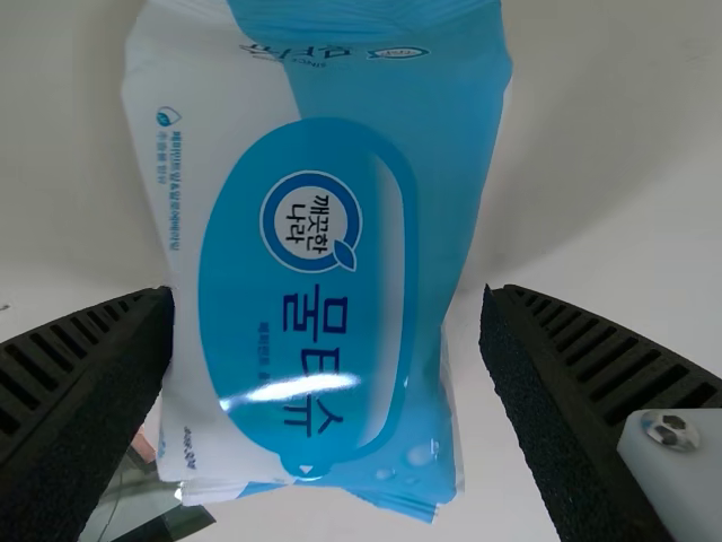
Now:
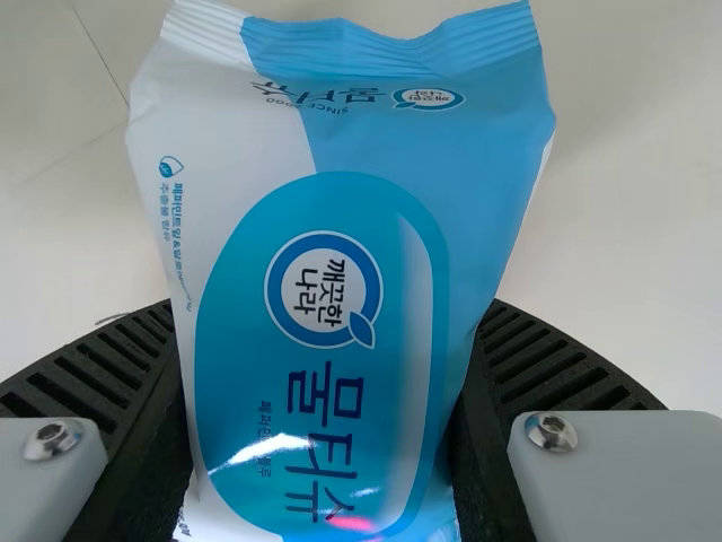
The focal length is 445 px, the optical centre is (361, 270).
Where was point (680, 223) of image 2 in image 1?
[665, 123]
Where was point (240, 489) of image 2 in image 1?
moved
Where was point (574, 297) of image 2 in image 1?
[542, 231]
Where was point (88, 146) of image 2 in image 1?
out of view
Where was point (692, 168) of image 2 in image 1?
[677, 50]
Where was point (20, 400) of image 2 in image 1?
on the gripper
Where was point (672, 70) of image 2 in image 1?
out of view
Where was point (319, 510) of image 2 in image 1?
moved
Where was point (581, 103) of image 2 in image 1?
out of view
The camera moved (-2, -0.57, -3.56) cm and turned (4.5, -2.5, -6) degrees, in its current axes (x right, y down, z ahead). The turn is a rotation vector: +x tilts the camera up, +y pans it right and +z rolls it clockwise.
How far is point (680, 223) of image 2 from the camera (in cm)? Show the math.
In image 1: (665, 123)
Lens distortion: small
Corrected for the turn = (665, 123) rotated by (-4.5, 2.5, 6) degrees = (700, 190)
Disparity in y = 190 − 223 = -33 px
Pixels from centre = 190 − 270 = -80 px
Depth = (focal length × move down − pixels from centre × move ahead) ÷ disparity = (445 × (-0.57) − (-80) × (-3.56)) ÷ (-33) = (-253.65 − 284.8) ÷ (-33) = -538.45 ÷ (-33) = 16.3 cm
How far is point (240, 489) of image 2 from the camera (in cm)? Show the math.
In image 1: it moved, so can't triangulate
Estimated depth ≈ 8.2 cm
